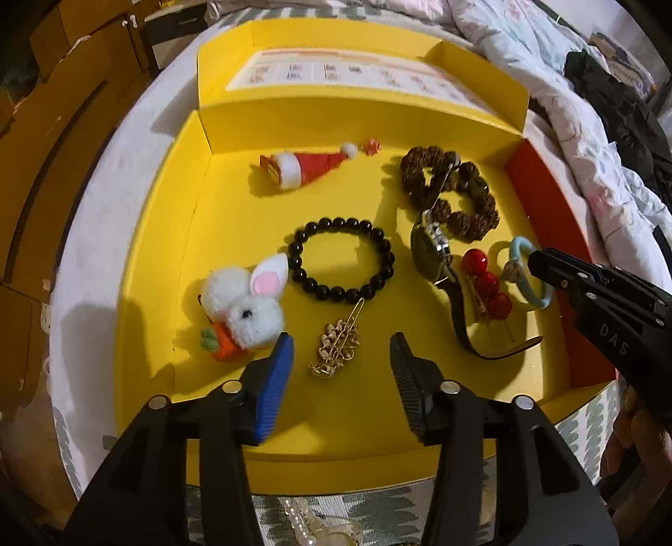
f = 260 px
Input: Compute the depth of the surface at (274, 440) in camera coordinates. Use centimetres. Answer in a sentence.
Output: The surface at (274, 440) appears at a camera distance of 12.7 centimetres.
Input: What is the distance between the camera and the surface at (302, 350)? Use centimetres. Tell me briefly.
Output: The camera depth at the surface at (302, 350) is 14.9 centimetres.
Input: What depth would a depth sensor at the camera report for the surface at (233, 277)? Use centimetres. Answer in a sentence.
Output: The z-distance from the camera to the surface at (233, 277) is 13.0 centimetres.
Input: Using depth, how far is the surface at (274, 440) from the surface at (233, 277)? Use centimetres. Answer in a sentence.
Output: Between the surface at (274, 440) and the surface at (233, 277), the distance is 9.8 centimetres.
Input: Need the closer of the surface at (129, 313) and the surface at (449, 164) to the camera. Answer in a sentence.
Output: Between the surface at (129, 313) and the surface at (449, 164), the one closer to the camera is the surface at (129, 313).
